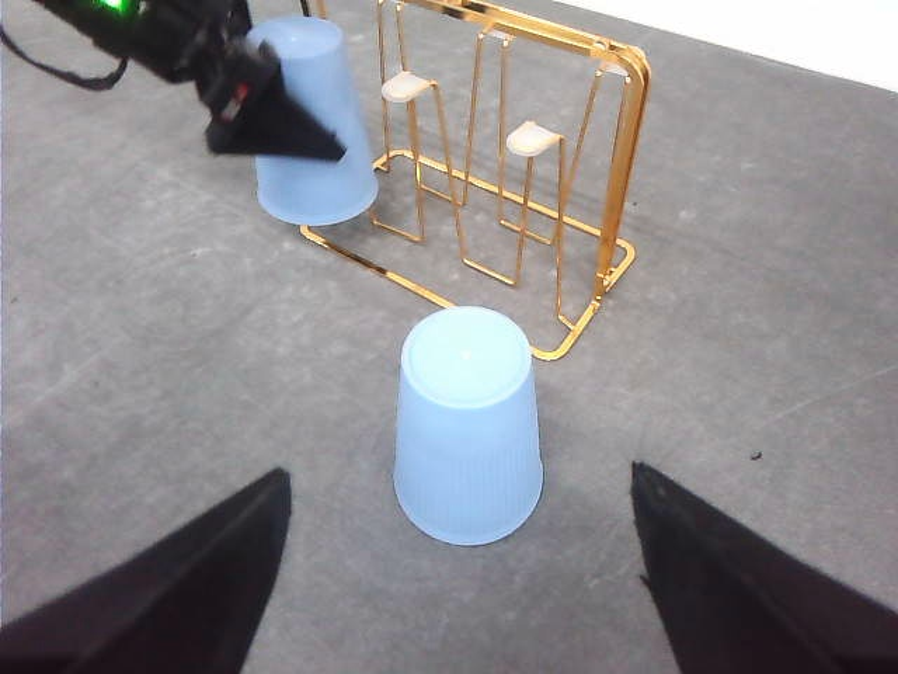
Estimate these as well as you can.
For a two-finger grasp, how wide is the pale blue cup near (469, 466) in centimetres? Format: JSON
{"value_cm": 6.4}
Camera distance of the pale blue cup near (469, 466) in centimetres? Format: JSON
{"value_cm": 28.1}
